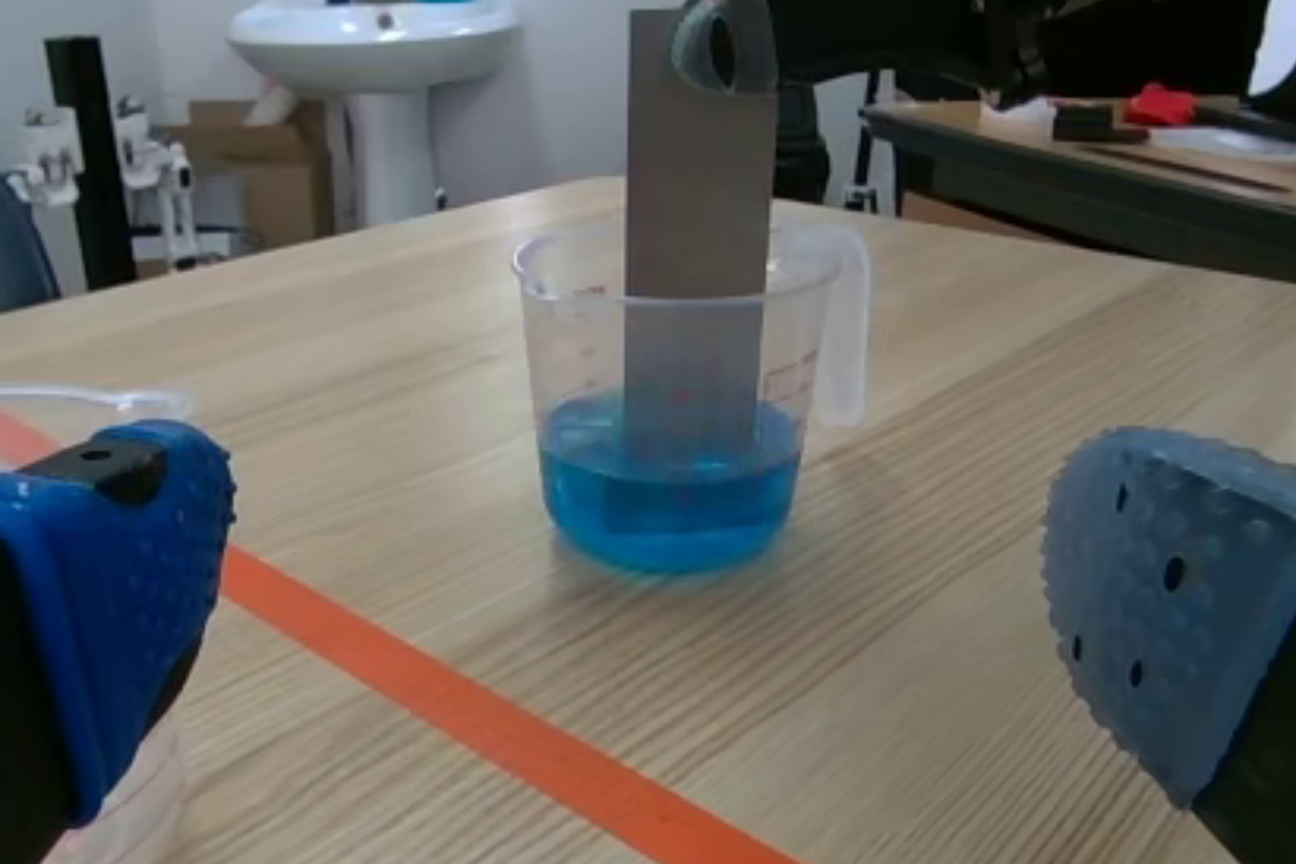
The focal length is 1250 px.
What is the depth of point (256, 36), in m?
2.368
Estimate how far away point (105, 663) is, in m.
0.101
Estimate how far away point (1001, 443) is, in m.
0.453
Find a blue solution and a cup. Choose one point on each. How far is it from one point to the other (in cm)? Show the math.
Blue solution: pixel (676, 509), depth ~ 35.1 cm
Cup: pixel (676, 411), depth ~ 33.5 cm
Gap in the image plane ~ 2.7 cm
Depth gap = 35.1 - 33.5 = 1.6 cm
Straight-line distance = sqrt(gap in the image plane**2 + depth gap**2) = sqrt(2.7**2 + 1.6**2) = 3.1 cm
